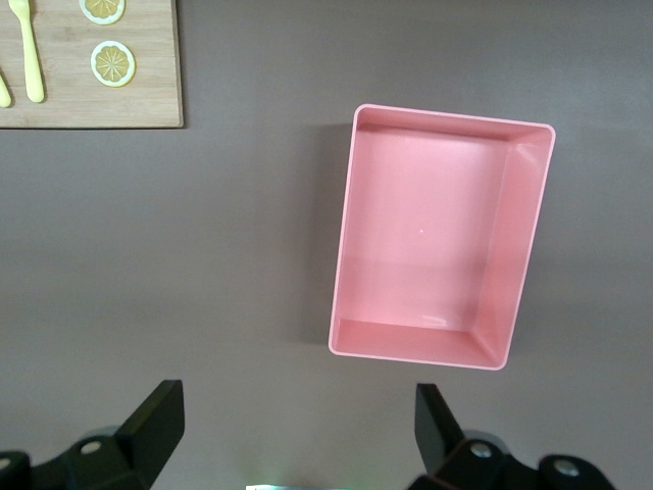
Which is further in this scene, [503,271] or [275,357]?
[275,357]

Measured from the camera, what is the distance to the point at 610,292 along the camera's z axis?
1.996 ft

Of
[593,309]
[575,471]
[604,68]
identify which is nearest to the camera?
[575,471]

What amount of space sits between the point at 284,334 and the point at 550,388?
44.6 centimetres

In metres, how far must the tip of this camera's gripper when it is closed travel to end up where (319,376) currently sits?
0.51

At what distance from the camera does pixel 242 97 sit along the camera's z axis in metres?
0.56

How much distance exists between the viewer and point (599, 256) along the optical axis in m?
0.60

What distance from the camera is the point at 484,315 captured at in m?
0.59

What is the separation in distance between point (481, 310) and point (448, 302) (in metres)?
0.05

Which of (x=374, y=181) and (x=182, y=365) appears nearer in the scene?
(x=374, y=181)

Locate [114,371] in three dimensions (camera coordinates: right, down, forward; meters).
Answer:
(-0.356, 0.207, 0.651)

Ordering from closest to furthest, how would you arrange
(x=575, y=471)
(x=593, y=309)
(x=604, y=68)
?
(x=575, y=471) → (x=604, y=68) → (x=593, y=309)

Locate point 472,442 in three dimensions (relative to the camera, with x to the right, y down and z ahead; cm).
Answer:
(4.0, 5.4, 10.8)

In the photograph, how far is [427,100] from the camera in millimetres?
558

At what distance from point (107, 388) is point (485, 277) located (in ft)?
2.11

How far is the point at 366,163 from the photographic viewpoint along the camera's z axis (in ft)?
1.89

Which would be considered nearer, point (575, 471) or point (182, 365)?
point (575, 471)

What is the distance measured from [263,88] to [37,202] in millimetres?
387

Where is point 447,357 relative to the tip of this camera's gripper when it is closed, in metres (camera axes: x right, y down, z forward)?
(0.174, 0.094, 0.380)

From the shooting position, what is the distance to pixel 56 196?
1.947 feet

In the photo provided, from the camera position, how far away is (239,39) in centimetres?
54.5

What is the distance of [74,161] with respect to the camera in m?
0.58

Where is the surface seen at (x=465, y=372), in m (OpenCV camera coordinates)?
(0.223, 0.204, 0.640)

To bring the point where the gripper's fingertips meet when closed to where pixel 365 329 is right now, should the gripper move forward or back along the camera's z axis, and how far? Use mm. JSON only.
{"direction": "forward", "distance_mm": 439}

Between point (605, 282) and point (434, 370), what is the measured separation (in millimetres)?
297

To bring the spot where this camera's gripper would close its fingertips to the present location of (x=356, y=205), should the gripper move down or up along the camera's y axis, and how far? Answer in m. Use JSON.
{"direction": "up", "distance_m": 0.121}

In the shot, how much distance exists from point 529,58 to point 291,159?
0.36 m
